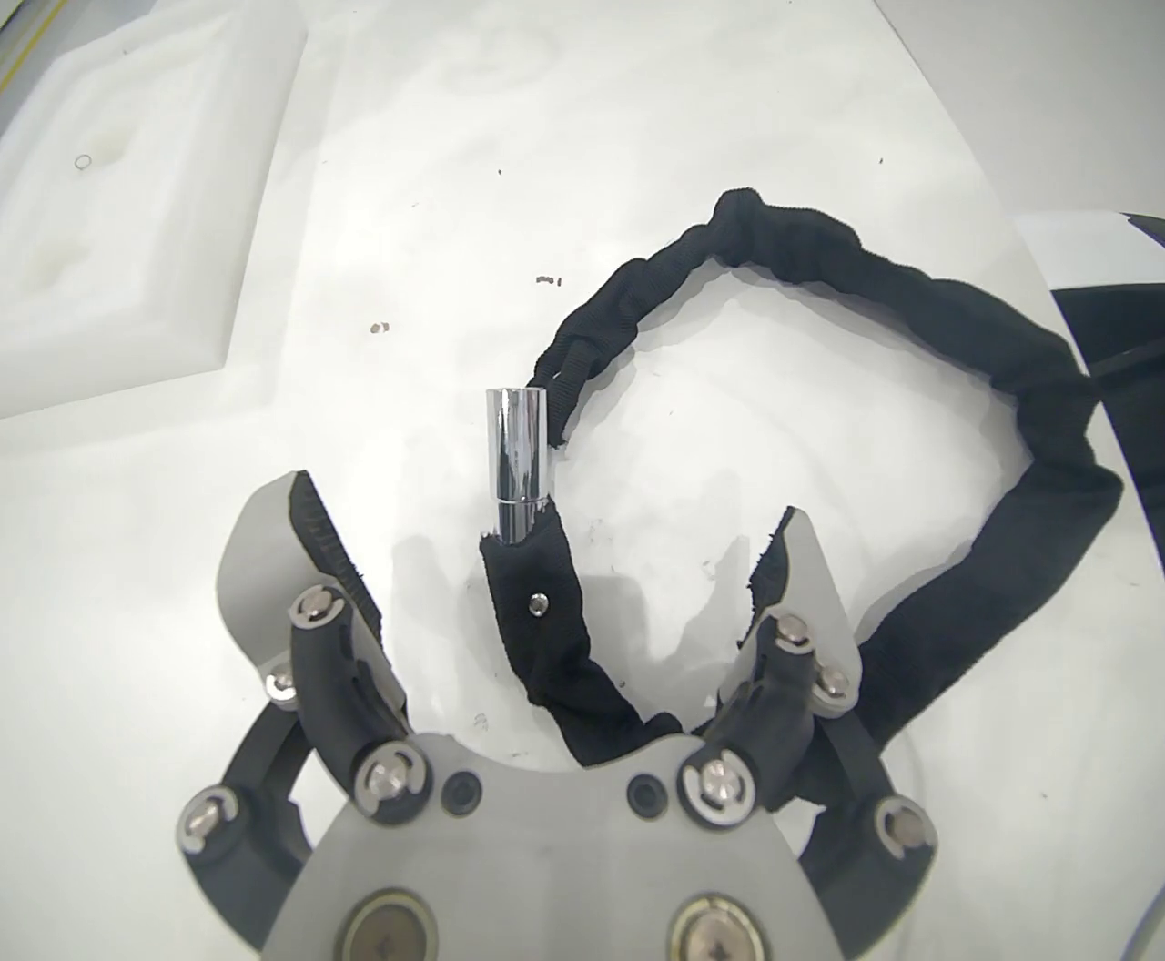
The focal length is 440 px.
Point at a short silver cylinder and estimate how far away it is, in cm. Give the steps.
Location: (520, 455)
Edges: (516, 389), (521, 540)
Span in the image = √((521 − 516)² + (540 − 389)²) = 151 px
Physical span ≈ 4.5 cm
Depth = focal length × physical span ÷ span in the image = 440 × 4.5 ÷ 151 = 13.1 cm
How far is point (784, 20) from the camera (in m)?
0.230
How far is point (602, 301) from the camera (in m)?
0.170
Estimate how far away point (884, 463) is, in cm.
15.1
